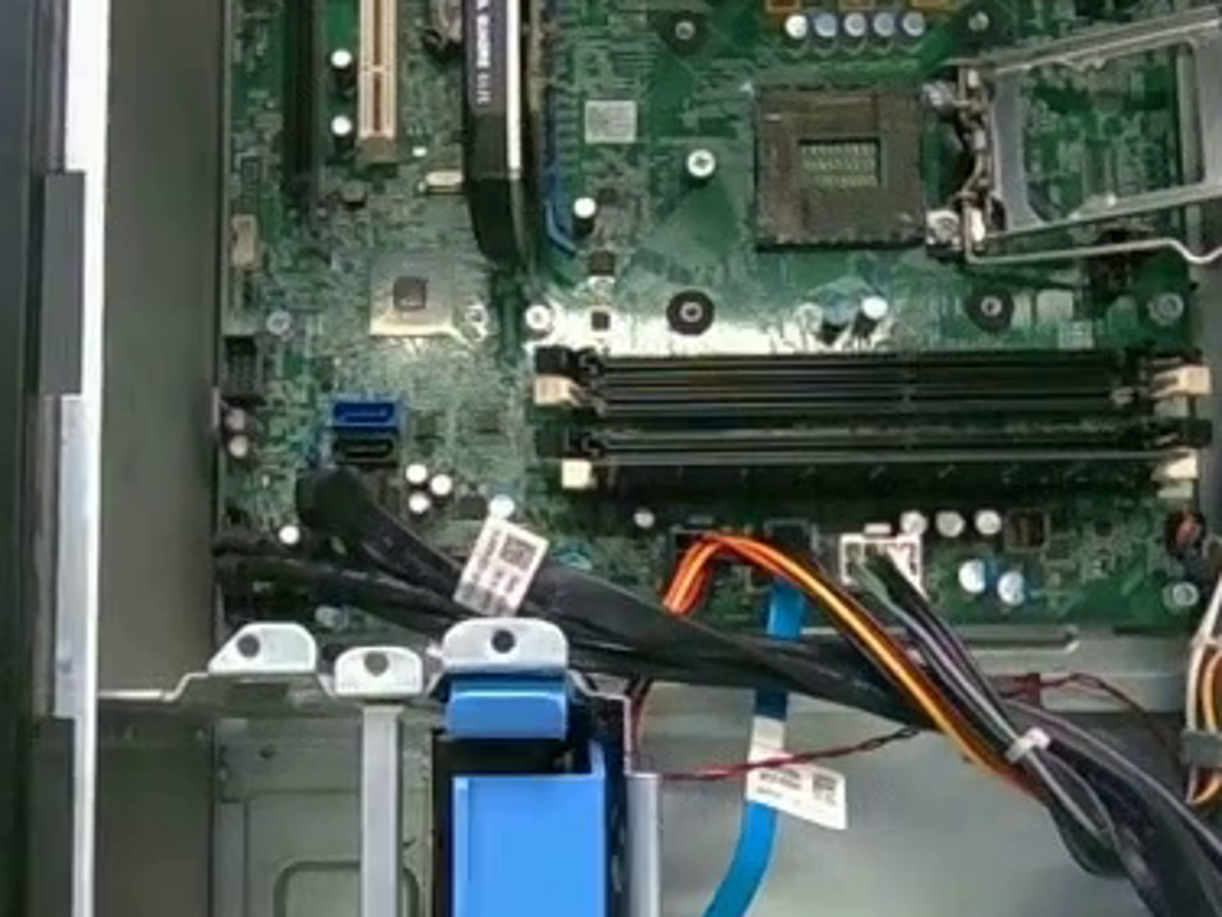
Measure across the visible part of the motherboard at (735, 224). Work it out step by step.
Real size ~ 24.2 cm
Edges: (230, 212), (1195, 236)
Size in the image = sqrt((1195 - 230)**2 + (236 - 212)**2) = 965 px
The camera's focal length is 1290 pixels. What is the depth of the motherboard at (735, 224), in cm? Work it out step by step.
Distance from the camera = focal length * real size / size in the image = 1290 * 24.2 / 965 = 32.4 cm
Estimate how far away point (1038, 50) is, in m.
0.318
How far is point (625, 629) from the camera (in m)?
0.260
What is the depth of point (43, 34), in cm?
18.1
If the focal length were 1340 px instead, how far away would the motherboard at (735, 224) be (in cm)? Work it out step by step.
Distance from the camera = focal length * real size / size in the image = 1340 * 24.2 / 965 = 33.6 cm
